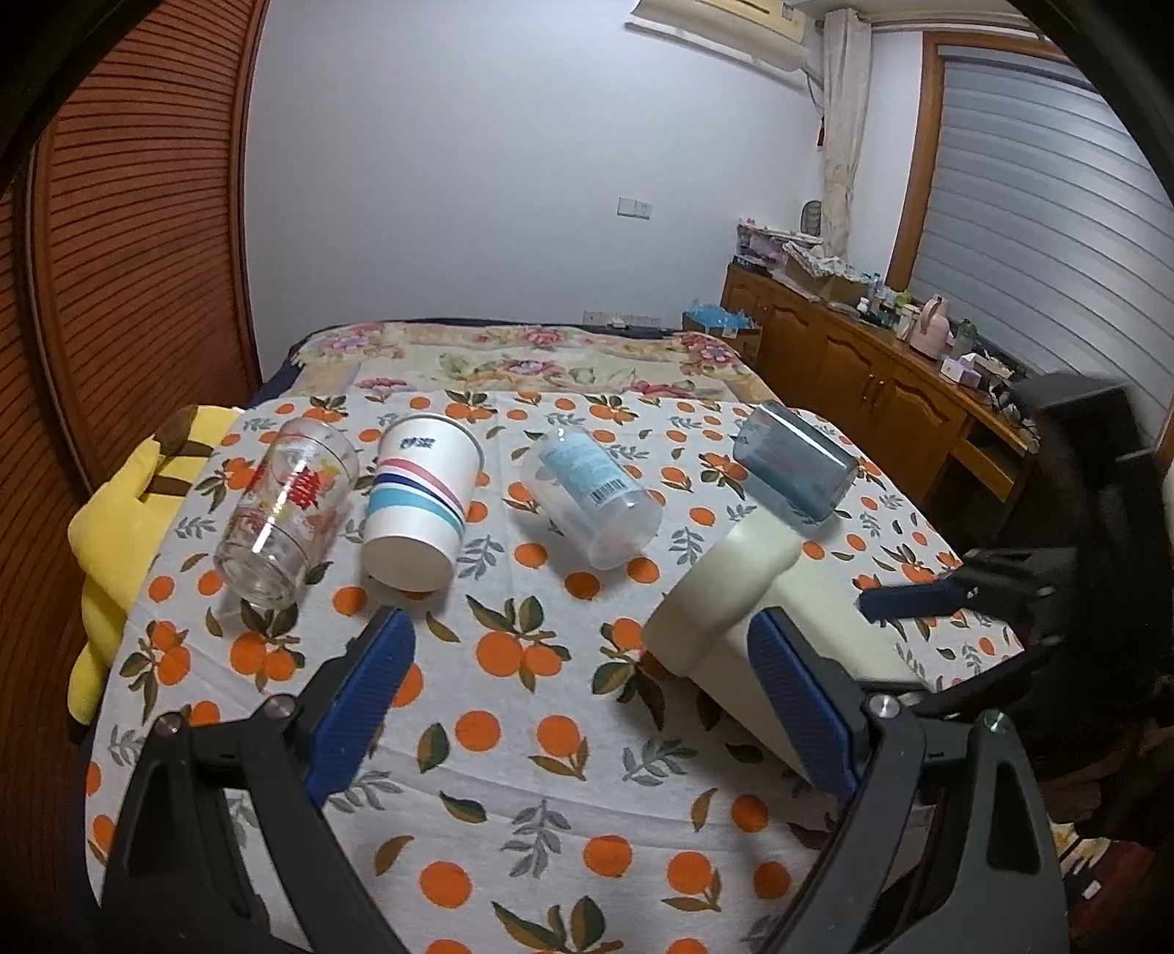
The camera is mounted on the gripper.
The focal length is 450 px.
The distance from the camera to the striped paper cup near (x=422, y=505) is 21.7 centimeters.
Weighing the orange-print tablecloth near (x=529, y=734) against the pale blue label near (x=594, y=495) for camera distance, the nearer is the orange-print tablecloth.
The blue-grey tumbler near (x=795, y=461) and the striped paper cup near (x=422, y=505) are 28.0 centimeters apart.
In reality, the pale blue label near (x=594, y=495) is 3.5 centimeters wide.
